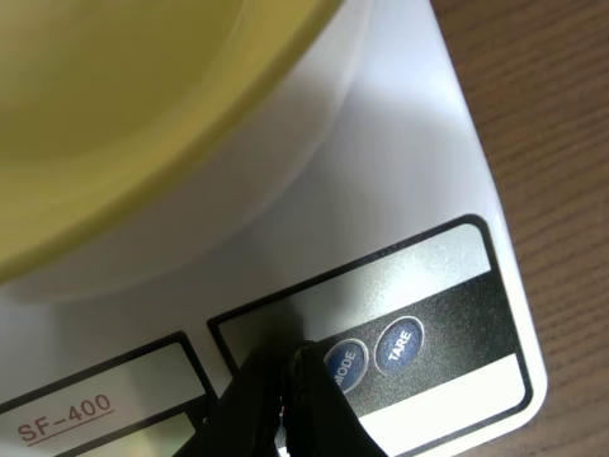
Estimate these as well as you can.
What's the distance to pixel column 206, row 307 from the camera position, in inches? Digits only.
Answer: 3.6
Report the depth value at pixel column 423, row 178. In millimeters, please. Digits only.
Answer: 94
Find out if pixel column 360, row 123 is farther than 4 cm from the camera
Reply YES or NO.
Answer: YES
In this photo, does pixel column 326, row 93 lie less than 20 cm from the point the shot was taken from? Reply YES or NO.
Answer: YES
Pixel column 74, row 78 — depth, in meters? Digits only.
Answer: 0.084
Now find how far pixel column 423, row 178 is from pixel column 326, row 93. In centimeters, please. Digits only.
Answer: 2.9
